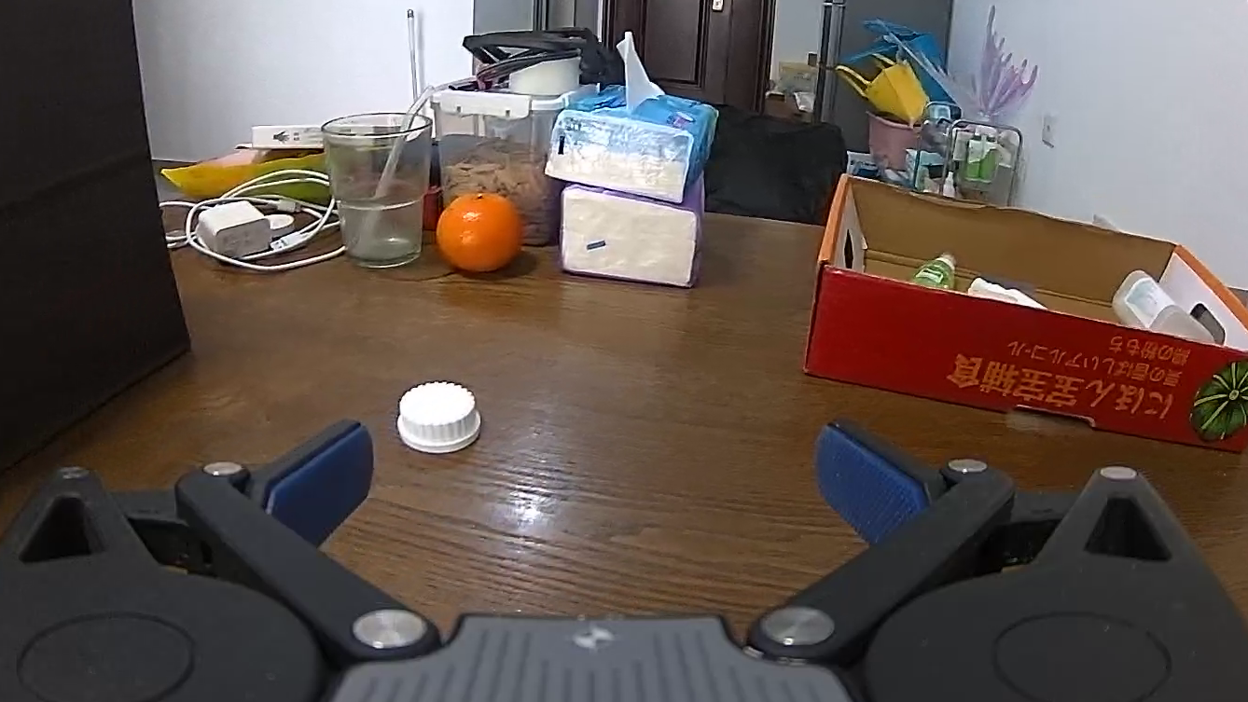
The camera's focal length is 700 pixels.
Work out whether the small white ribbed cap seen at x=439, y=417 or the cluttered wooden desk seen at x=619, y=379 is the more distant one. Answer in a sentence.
It's the cluttered wooden desk.

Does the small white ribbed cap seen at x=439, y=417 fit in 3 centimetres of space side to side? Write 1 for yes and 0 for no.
0

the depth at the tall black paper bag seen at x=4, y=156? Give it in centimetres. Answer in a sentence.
The depth is 25.1 centimetres.

